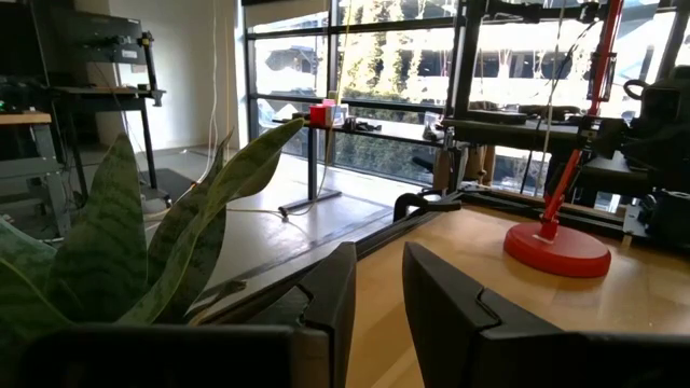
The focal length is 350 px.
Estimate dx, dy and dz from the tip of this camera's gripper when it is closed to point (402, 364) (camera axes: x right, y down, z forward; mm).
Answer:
(43, 142, 227)

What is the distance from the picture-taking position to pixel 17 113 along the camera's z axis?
7.826ft

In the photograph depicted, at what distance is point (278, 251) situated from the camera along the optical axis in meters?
2.503

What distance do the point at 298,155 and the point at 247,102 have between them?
1.246 metres

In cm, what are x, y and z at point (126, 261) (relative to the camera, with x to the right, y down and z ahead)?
(-9.9, 2.8, 15.5)

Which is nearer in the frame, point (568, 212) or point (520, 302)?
point (520, 302)

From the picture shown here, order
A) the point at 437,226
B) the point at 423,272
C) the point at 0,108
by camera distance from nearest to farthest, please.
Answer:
the point at 423,272 < the point at 437,226 < the point at 0,108

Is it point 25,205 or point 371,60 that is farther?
point 371,60

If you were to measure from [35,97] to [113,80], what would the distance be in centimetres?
53.5

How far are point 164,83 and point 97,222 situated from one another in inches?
204.65

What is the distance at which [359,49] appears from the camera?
406.4 cm

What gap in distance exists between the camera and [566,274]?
1.659 ft

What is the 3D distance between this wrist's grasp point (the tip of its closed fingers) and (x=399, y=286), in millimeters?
377

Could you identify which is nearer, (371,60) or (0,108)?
(0,108)

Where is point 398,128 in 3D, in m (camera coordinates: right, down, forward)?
(0.369, -0.508, 2.559)

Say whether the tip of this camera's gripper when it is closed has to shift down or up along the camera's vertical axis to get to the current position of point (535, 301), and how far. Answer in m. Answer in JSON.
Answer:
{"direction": "down", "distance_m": 0.113}

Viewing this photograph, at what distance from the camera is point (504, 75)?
2.821m

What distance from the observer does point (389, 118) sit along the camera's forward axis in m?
3.863

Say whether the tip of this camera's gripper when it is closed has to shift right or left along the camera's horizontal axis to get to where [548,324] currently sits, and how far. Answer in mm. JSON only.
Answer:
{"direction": "right", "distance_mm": 25}

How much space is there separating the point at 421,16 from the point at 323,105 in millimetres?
1759

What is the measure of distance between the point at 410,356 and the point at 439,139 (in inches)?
76.96

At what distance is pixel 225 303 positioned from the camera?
41.1 centimetres

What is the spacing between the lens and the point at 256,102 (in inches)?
206.58

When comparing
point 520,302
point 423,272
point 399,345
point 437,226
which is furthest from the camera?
point 437,226

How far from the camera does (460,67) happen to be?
119.7cm

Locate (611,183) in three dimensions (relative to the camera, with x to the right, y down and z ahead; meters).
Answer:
(0.683, -0.037, 0.893)

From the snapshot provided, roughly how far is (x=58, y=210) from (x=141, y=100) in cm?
107.7
